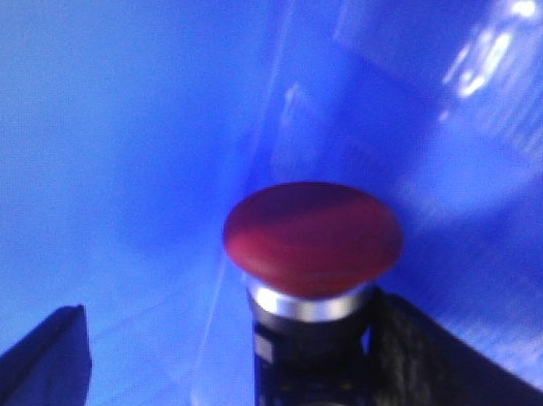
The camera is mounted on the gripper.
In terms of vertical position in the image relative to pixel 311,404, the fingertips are further up.
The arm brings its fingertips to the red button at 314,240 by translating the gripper 17 millimetres right, 26 millimetres up and 3 millimetres back.
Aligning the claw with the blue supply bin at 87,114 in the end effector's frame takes 30 millimetres left and 50 millimetres up.
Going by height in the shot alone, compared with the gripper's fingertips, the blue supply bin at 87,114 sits higher.
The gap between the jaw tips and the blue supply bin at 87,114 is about 59 millimetres.
